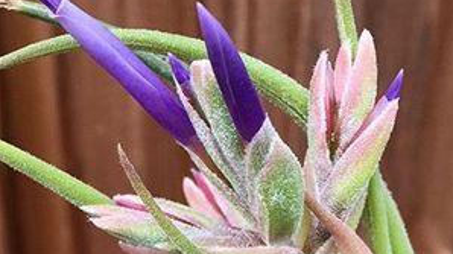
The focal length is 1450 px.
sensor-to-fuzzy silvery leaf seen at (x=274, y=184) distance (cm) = 26.9
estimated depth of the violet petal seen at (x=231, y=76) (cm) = 26.1
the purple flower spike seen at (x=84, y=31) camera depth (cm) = 27.1
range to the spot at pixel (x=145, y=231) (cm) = 28.0
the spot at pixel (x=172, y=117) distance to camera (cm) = 28.1
